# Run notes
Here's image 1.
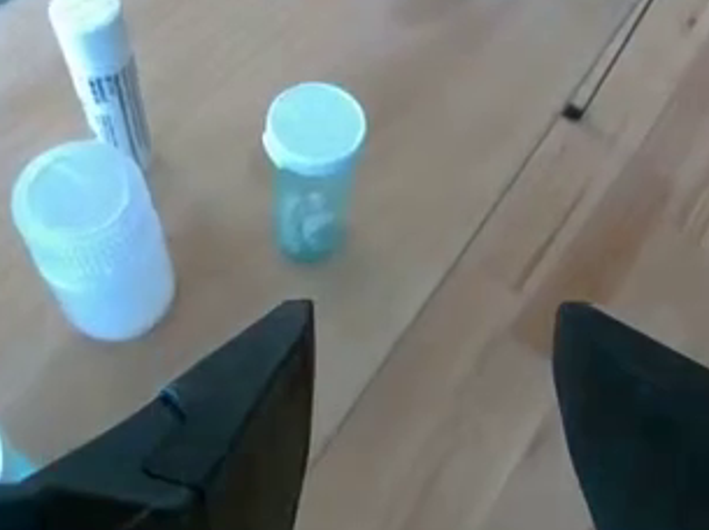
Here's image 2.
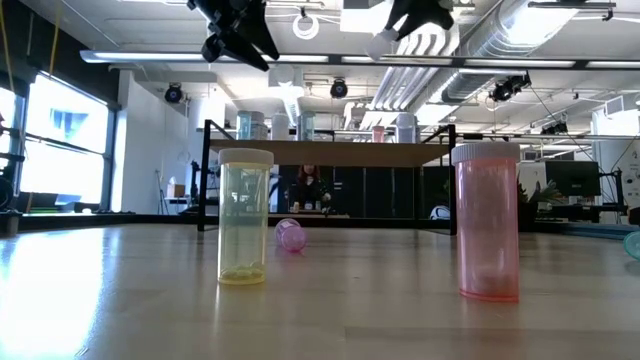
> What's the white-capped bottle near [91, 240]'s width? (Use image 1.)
To grasp the white-capped bottle near [91, 240], the gripper must open about 3.2 centimetres.
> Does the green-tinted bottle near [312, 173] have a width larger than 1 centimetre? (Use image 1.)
Yes
